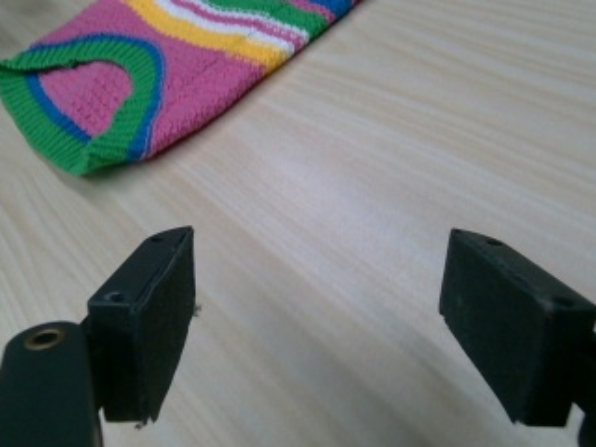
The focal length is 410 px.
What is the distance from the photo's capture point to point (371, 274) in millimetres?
137

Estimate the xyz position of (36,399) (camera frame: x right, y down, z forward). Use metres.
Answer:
(-0.033, 0.022, 0.050)

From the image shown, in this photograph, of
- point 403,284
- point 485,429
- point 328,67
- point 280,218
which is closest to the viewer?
point 485,429

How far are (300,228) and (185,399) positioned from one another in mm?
70

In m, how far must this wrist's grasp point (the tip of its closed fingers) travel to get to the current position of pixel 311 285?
0.03

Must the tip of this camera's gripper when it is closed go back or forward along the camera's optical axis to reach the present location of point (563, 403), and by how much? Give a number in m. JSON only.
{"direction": "back", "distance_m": 0.043}

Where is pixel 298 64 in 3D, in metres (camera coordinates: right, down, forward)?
(0.000, -0.080, 0.203)

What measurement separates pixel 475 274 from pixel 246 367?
77 millimetres

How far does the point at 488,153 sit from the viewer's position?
153mm

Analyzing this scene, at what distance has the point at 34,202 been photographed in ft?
0.62

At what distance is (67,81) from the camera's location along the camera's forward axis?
0.766 feet

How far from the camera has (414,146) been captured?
16.2 cm

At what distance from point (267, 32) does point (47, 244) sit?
0.15 metres

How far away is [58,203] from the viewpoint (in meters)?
0.18

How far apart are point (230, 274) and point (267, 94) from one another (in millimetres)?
95

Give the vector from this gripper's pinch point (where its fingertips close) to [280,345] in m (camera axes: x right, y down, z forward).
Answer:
(-0.009, 0.033, 0.017)

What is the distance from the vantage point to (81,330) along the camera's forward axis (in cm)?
6.4

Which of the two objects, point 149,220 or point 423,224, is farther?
point 149,220

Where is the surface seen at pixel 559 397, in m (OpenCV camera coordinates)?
(0.043, 0.029, 0.069)

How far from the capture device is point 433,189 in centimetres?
15.0

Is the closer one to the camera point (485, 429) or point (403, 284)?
point (485, 429)

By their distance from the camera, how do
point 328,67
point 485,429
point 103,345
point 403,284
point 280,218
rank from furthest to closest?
point 328,67
point 280,218
point 403,284
point 485,429
point 103,345

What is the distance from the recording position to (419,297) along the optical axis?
13.0cm

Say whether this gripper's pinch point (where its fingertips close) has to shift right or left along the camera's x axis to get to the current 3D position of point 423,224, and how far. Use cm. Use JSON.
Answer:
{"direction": "right", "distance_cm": 4.0}

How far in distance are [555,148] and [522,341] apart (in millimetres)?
106

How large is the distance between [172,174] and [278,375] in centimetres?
10.1

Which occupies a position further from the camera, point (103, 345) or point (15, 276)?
point (15, 276)
